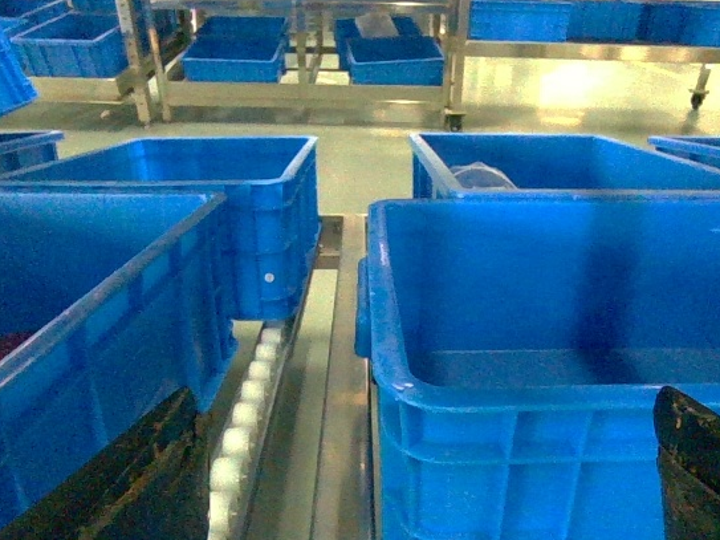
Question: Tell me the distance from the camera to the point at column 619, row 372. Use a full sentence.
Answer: The camera is separated from the point at column 619, row 372 by 51.1 centimeters.

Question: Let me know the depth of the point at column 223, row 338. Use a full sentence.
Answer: From the lens, the point at column 223, row 338 is about 53.7 centimeters away.

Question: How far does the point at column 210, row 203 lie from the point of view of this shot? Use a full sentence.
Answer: The camera's distance to the point at column 210, row 203 comes out to 48.8 centimeters.

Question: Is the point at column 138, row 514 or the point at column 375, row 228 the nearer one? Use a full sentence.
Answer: Of the point at column 138, row 514 and the point at column 375, row 228, the camera is closer to the point at column 138, row 514.

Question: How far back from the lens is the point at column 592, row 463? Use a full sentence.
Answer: From where the picture was taken, the point at column 592, row 463 is about 20.6 centimeters away.

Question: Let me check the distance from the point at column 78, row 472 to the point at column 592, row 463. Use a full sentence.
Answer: As the crow flies, the point at column 78, row 472 to the point at column 592, row 463 is 19.1 centimeters.

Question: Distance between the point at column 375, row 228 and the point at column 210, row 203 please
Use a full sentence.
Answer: A straight line from the point at column 375, row 228 to the point at column 210, row 203 would be 17.2 centimeters long.

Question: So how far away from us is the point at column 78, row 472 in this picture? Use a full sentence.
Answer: Relative to the camera, the point at column 78, row 472 sits at a depth of 7.6 centimeters.

